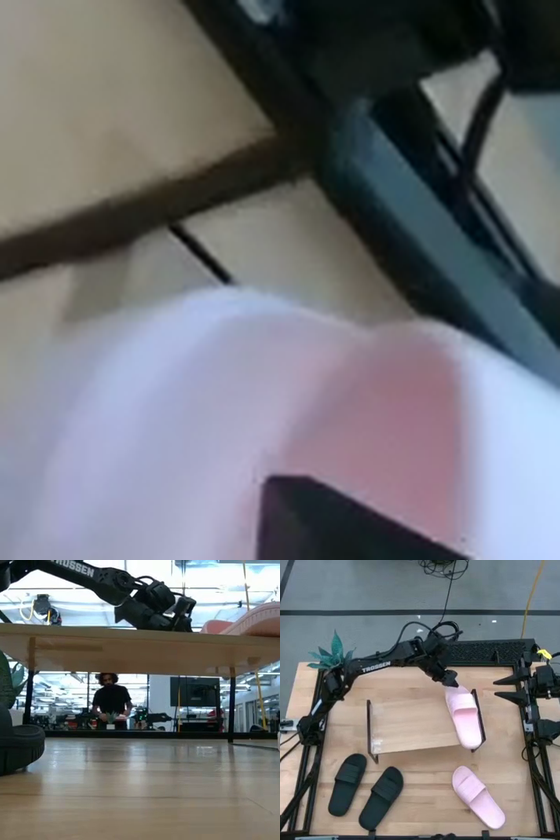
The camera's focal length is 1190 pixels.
Distance of point (136, 129) from the lens?
Answer:
0.401 m
Depth order question: does point (144, 436) come after point (108, 119) going away from the camera? Reply YES or NO.
Answer:
NO
What is the depth value of point (328, 45)?
Answer:
0.460 m
For point (71, 26) and point (269, 239), whose distance to the camera is larger?
Answer:
Point (269, 239)
